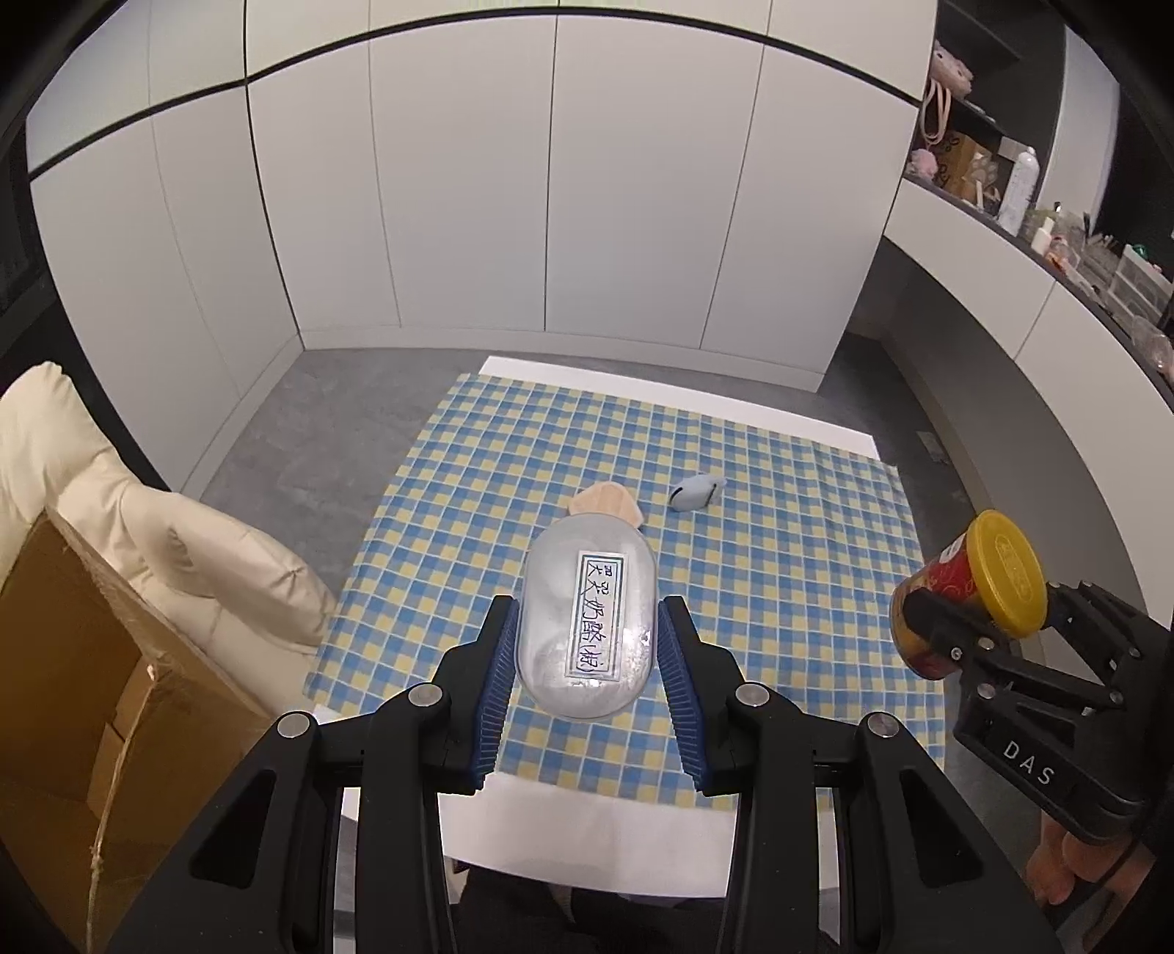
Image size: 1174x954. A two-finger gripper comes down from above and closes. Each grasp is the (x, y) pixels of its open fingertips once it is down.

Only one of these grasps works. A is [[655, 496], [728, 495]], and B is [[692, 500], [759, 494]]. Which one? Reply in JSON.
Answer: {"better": "A", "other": "finger_hits_object"}

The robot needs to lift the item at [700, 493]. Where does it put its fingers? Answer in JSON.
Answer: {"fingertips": [[654, 487], [735, 511]]}

